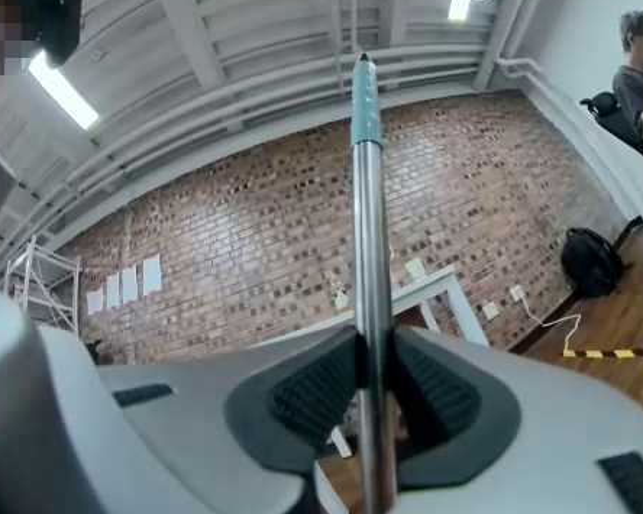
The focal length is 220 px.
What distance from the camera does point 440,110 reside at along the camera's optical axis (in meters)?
1.684

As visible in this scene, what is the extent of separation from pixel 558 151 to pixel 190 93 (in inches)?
158.09

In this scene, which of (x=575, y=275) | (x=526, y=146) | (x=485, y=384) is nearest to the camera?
(x=485, y=384)

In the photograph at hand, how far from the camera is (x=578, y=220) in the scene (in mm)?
1104

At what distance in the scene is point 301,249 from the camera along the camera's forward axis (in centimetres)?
152.7

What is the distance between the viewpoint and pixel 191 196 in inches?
73.29

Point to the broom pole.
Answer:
[367,236]

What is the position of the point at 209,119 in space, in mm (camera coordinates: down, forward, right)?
(-1136, 1653, -1052)

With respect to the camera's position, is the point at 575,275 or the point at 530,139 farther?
the point at 530,139

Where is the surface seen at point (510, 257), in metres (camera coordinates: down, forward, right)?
(0.062, 1.205, 1.329)

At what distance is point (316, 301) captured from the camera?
1.415 metres

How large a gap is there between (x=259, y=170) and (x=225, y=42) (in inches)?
48.81

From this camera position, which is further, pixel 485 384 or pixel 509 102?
pixel 509 102

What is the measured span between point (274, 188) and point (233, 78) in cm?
128.0

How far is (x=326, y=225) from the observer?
5.065 feet

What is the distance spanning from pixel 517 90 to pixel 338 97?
2598 mm

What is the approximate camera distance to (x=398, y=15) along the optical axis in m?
1.088

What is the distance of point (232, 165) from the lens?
73.76 inches
